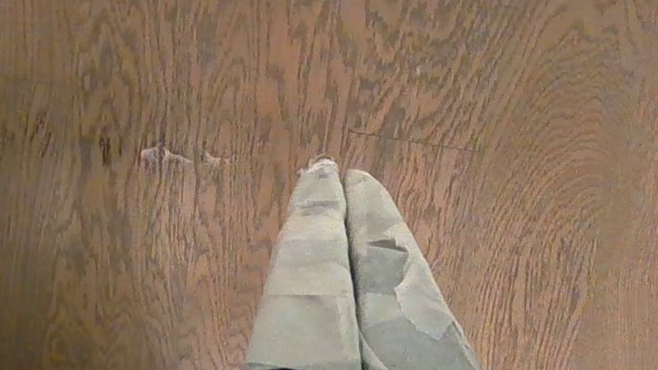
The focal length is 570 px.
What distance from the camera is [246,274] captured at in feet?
1.829

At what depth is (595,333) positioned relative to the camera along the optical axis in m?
0.601

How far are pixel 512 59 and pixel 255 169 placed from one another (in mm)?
271

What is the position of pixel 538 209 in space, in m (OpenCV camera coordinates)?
(0.209, 0.025, 0.584)

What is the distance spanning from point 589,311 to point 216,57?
17.97 inches

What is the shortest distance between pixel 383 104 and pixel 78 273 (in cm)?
34.3

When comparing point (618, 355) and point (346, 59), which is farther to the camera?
point (618, 355)

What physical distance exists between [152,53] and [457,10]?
11.54 inches

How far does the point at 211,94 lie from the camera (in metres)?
0.541

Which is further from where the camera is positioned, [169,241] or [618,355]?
[618,355]

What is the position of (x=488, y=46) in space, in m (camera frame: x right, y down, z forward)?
(0.152, -0.133, 0.564)

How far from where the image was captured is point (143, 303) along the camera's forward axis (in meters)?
0.549

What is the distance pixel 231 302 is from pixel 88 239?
155 millimetres

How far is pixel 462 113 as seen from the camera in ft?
1.861

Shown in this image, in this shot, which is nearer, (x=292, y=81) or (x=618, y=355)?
(x=292, y=81)

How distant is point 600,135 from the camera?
0.584 m

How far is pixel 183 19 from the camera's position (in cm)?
53.4

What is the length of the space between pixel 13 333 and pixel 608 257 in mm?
609

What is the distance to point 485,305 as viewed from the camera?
1.923ft

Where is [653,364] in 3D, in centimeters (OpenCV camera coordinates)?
(34.1, 19.0, 61.1)

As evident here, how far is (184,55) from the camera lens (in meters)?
0.536
